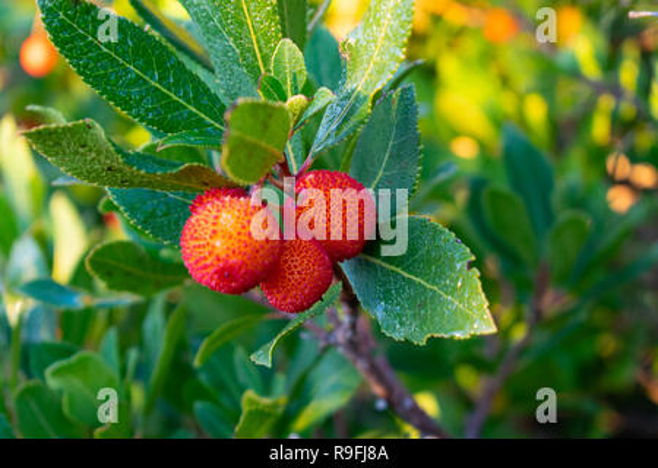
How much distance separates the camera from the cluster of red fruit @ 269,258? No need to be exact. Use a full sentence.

The depth of the cluster of red fruit @ 269,258 is 21 centimetres.

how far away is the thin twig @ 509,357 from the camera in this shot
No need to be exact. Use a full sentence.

The z-distance from the camera to the thin twig @ 509,357 is 37 centimetres.

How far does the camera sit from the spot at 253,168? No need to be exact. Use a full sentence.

Measured from the camera, the spot at 253,168 is 20 centimetres away.

